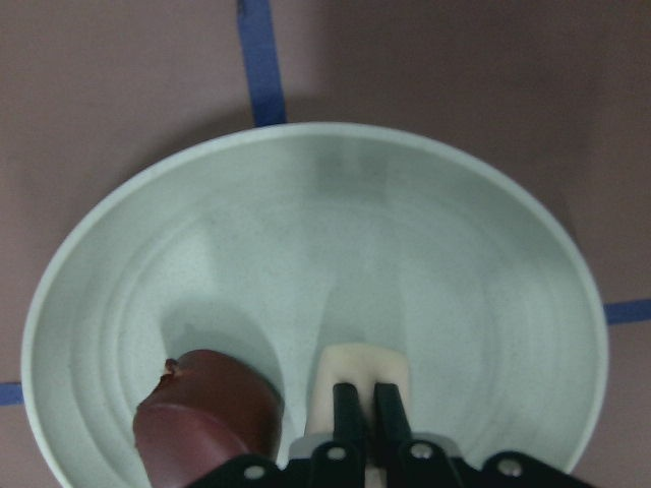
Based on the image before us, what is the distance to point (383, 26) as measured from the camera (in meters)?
0.147

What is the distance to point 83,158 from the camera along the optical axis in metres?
0.157

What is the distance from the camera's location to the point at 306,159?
0.470ft

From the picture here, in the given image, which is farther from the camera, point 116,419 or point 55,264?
point 116,419

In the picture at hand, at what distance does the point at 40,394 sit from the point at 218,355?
0.205ft

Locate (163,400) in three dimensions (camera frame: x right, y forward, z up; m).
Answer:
(-0.054, 0.151, -0.051)

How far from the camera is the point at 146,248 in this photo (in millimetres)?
161

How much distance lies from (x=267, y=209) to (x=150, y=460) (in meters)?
0.093

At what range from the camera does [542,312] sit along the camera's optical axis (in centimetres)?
16.8

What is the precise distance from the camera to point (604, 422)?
211mm

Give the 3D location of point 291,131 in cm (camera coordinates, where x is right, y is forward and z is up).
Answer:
(-1.1, 13.3, 3.2)

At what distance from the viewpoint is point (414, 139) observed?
0.141 meters

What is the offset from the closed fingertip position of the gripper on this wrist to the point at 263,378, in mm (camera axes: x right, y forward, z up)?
(-38, 29, 4)

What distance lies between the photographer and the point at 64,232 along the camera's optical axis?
0.167 m

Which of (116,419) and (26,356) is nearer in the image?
(26,356)

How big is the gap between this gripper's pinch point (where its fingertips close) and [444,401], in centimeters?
5.1

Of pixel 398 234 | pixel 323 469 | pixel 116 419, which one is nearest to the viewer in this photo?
pixel 323 469

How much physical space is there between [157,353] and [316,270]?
0.232 feet

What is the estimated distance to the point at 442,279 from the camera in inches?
6.87

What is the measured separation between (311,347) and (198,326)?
4.4 cm

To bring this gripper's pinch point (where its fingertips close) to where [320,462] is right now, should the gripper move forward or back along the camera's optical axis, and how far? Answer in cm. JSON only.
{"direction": "back", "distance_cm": 5.0}

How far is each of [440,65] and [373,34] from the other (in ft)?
0.078

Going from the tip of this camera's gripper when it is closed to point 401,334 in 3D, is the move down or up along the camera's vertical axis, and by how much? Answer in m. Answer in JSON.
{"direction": "up", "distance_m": 0.022}

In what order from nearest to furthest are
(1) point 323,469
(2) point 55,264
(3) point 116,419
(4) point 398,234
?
(1) point 323,469, (2) point 55,264, (4) point 398,234, (3) point 116,419

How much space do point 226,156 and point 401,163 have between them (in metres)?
0.053

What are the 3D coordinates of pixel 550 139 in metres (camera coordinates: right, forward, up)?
(0.076, 0.162, 0.036)

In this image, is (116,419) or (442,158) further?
(116,419)
